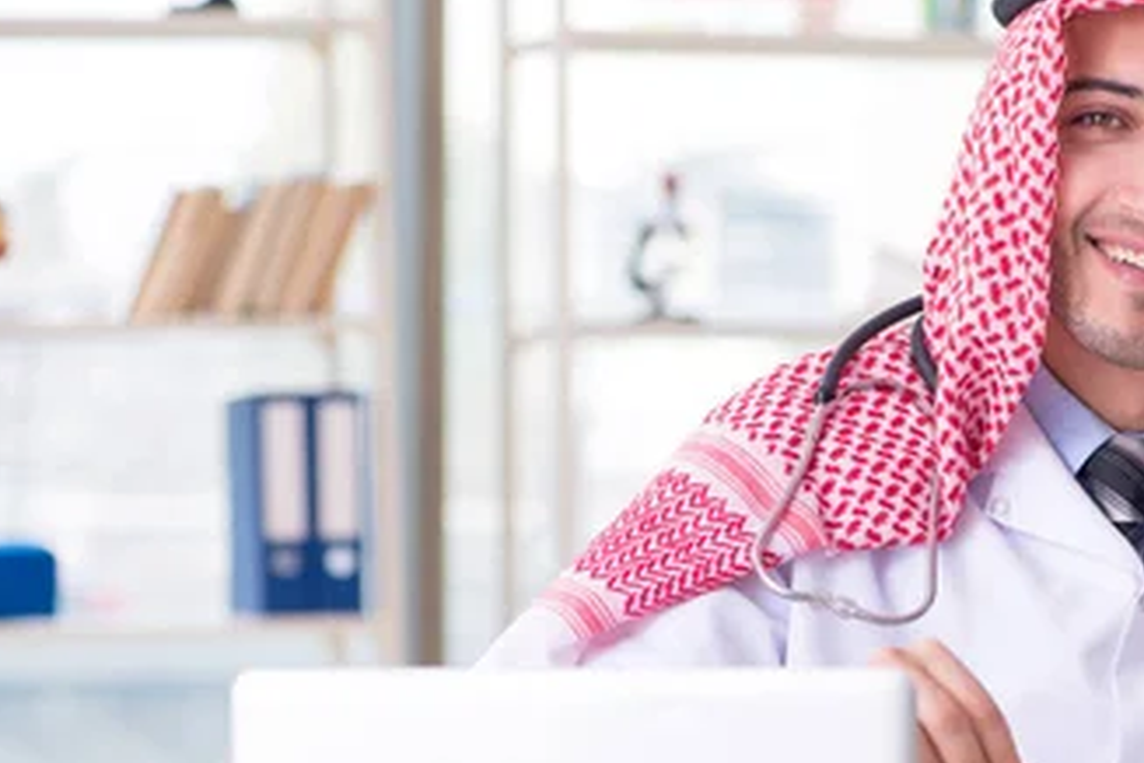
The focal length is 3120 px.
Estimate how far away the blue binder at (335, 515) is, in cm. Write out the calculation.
Endpoints: (337, 391), (342, 612)
Actual size ~ 31.1 cm
Size in pixels = sqrt((342 - 337)**2 + (612 - 391)**2) = 221 px
Depth = focal length * actual size / size in pixels = 3120 * 31.1 / 221 = 439.1 cm
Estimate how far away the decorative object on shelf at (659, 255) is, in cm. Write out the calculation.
Endpoints: (681, 178), (644, 303)
Actual size ~ 19.1 cm
Size in pixels = sqrt((681 - 644)**2 + (303 - 178)**2) = 130 px
Depth = focal length * actual size / size in pixels = 3120 * 19.1 / 130 = 458.4 cm
